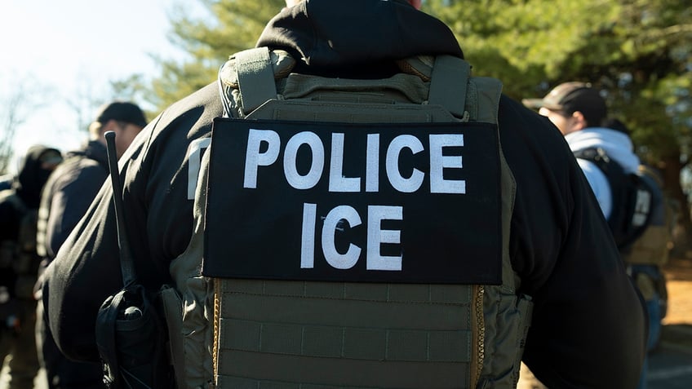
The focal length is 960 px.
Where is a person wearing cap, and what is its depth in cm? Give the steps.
Location: (593, 135)
Opposite edges: (571, 84), (645, 385)
Size in the image = √((645 - 571)² + (385 - 84)²) = 310 px
Physical size ≈ 100.6 cm
Depth = focal length · physical size / size in the image = 960 · 100.6 / 310 = 311.5 cm
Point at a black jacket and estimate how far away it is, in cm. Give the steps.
Location: (70, 195)
Opposite edges: (39, 254), (98, 141)
Size in the image = √((98 - 39)² + (254 - 141)²) = 127 px
Physical size ≈ 39.2 cm
Depth = focal length · physical size / size in the image = 960 · 39.2 / 127 = 296.3 cm
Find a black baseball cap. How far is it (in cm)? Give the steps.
Location: (573, 101)
Opposite edges: (522, 99), (607, 108)
Size in the image = √((607 - 522)² + (108 - 99)²) = 85 px
Physical size ≈ 27.8 cm
Depth = focal length · physical size / size in the image = 960 · 27.8 / 85 = 314.0 cm
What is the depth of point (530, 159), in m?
1.907
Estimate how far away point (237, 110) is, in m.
1.895
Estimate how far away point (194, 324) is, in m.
1.874
